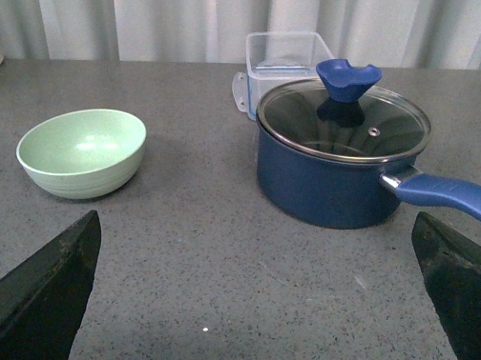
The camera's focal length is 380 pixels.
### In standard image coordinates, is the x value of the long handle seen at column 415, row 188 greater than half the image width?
Yes.

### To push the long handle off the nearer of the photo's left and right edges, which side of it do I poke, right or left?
Left.

